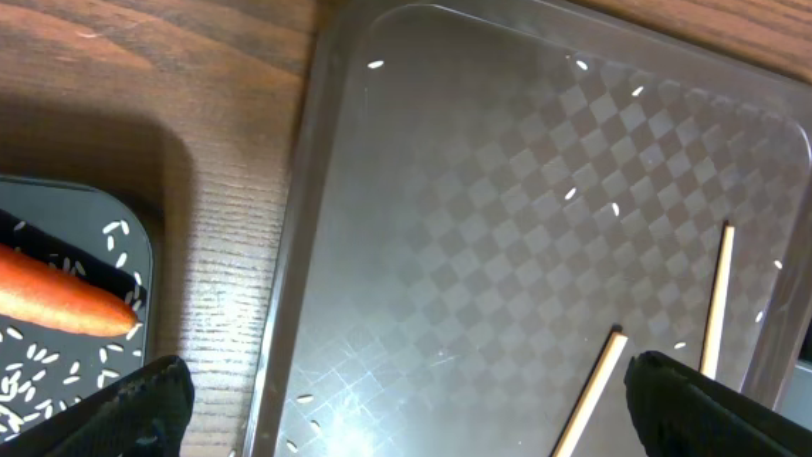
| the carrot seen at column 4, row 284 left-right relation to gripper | left |
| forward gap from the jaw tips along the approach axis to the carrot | 7cm |
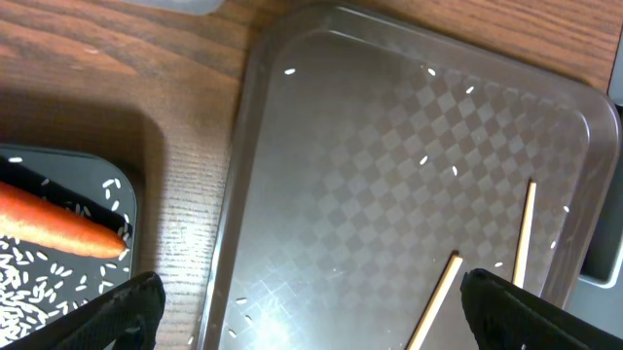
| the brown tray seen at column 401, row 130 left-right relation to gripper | right |
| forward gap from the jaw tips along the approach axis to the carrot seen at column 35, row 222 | 7cm |
